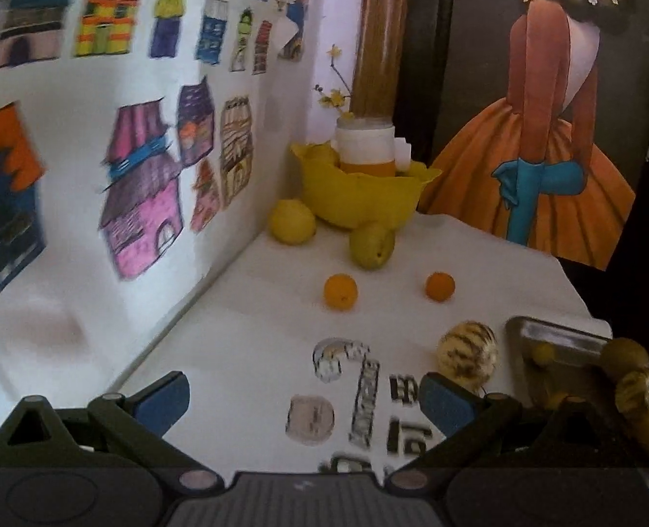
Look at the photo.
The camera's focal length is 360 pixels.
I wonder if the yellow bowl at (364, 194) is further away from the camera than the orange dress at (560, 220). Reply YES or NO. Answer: NO.
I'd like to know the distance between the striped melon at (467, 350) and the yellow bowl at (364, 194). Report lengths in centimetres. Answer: 26.0 centimetres.
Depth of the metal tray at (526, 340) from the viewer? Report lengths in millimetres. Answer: 338 millimetres.
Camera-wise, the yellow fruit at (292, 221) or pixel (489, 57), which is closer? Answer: The yellow fruit at (292, 221).
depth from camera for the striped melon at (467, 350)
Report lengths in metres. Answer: 0.253 metres.
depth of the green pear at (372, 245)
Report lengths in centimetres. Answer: 40.6 centimetres.
